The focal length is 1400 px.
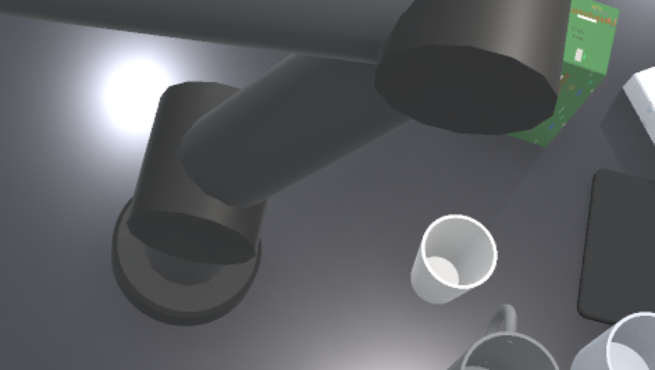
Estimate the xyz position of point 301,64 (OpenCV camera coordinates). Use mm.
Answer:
(-16, -74, 857)

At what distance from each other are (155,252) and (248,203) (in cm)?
18.0

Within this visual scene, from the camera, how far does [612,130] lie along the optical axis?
4.427 ft

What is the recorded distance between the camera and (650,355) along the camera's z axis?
1249mm

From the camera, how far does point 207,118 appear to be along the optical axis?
3.198 feet

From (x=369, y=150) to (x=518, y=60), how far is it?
1.962 ft

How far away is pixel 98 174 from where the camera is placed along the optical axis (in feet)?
4.057

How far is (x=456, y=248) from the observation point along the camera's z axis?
124.2cm

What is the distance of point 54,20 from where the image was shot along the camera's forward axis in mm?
752

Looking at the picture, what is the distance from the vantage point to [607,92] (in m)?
1.364

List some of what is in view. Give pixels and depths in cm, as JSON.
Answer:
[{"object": "phone", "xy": [622, 248], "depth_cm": 129.6}]

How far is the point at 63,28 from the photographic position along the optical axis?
128.2cm

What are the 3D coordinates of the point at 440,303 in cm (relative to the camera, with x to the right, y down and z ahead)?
(10.0, 10.6, 125.1)
